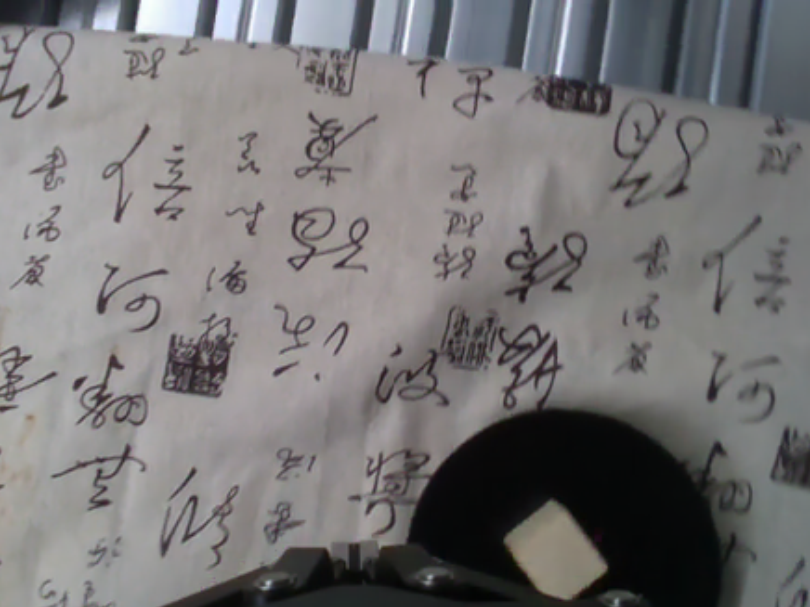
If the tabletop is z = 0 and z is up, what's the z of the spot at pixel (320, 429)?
0.0 cm
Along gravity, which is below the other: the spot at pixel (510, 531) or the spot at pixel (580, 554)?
The spot at pixel (510, 531)
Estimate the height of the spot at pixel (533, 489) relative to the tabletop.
1.7 cm
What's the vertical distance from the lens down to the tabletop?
41.6 cm
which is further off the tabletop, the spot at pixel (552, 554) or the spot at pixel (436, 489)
The spot at pixel (552, 554)
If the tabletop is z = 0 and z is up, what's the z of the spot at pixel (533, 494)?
1.7 cm
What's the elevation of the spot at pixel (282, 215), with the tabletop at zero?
0.0 cm
